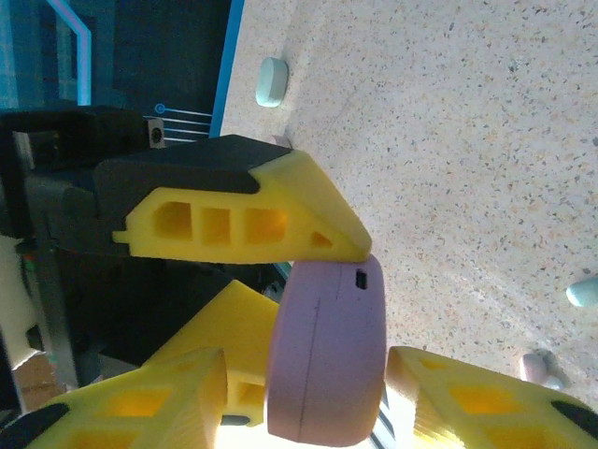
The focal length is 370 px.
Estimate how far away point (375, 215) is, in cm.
35.0
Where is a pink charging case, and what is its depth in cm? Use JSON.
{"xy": [324, 383], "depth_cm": 7.6}
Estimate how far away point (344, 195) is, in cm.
38.4
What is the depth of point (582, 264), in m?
0.21
